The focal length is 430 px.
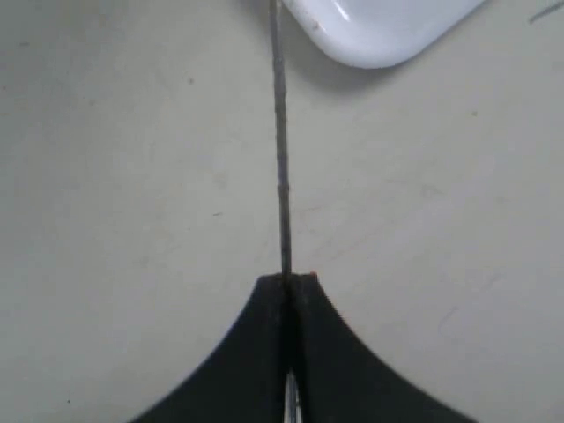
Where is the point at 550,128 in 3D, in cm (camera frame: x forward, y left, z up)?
(17.8, -11.0, 2.6)

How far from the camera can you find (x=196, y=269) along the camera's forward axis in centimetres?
22.4

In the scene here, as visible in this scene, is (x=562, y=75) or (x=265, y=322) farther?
(x=562, y=75)

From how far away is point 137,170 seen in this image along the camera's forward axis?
0.724ft

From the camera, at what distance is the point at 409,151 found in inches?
7.54

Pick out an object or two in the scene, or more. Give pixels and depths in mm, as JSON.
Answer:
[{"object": "skewer", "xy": [279, 140], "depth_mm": 201}]

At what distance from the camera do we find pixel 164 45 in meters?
0.206

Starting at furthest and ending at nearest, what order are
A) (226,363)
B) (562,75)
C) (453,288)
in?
(453,288), (562,75), (226,363)

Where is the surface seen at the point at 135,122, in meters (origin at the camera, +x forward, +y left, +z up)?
(0.216, 0.072, 0.035)

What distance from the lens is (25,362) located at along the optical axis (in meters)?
0.258

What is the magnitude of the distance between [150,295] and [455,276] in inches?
6.03

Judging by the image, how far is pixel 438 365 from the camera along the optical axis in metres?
0.206

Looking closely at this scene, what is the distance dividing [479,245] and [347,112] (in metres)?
0.083

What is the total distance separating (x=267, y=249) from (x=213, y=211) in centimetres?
3.3

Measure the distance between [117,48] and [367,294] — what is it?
169 millimetres

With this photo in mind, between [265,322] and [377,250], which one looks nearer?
[265,322]

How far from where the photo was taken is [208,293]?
0.225m

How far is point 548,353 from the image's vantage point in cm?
19.4
